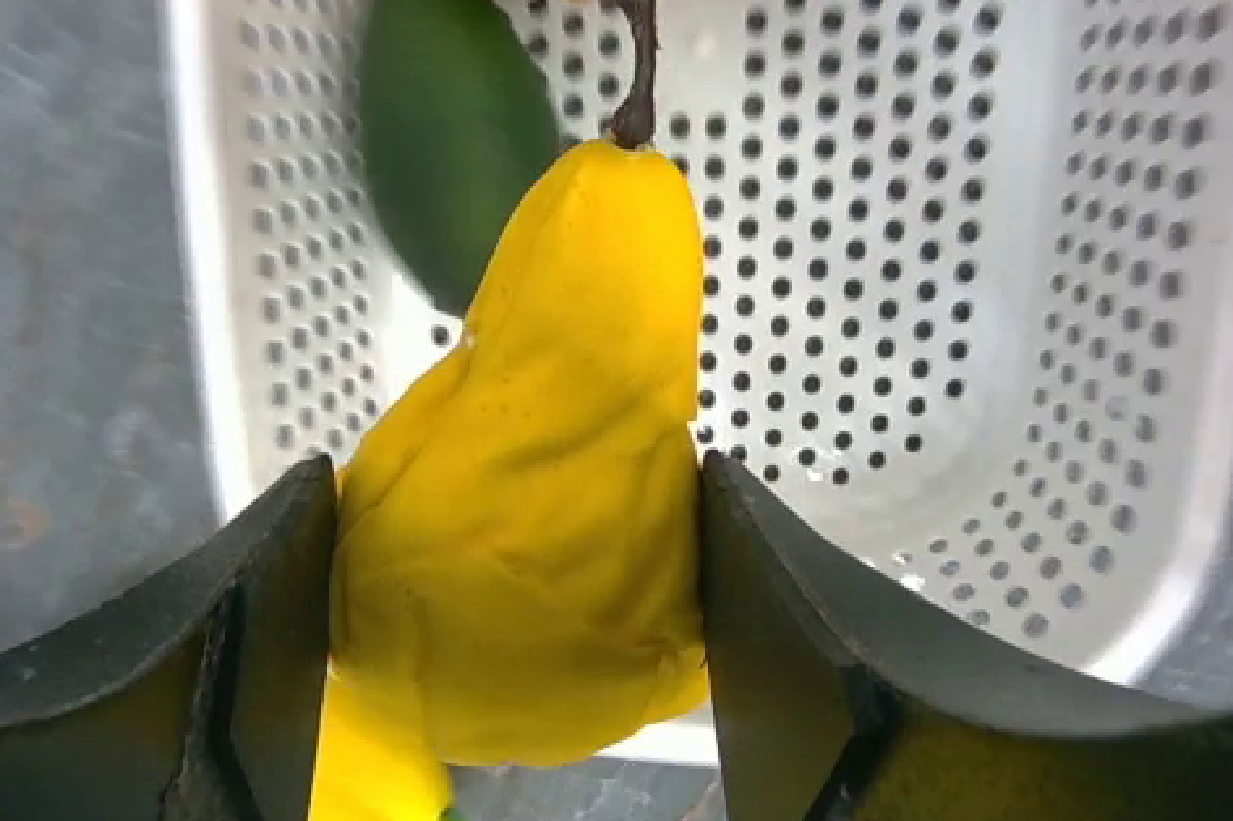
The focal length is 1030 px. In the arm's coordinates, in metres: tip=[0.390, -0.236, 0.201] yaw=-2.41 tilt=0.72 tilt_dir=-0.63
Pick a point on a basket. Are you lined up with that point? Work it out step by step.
Basket: at (993, 32)
Where the gripper would land if lowered straight down: (523, 479)
Gap right in the image ≈ 0.103 m
Gap up in the image ≈ 0.082 m
Image right, in the arm's axes = (cos(yaw), sin(yaw)) = (cos(-2.41), sin(-2.41)) = (-0.744, -0.668)
Image up, in the arm's axes = (-sin(yaw), cos(yaw)) = (0.668, -0.744)
Move = gap right × image right + gap up × image up = 0.103 × (-0.744, -0.668) + 0.082 × (0.668, -0.744) = (-0.022, -0.130) m
Goal = tip + move = (0.390, -0.236) + (-0.022, -0.130) = (0.368, -0.366) m
Length of the move = √((-0.022)² + (-0.130)²) = 0.132 m
Lined up (within 0.02 m)? 0.132 ≥ 0.02, so no
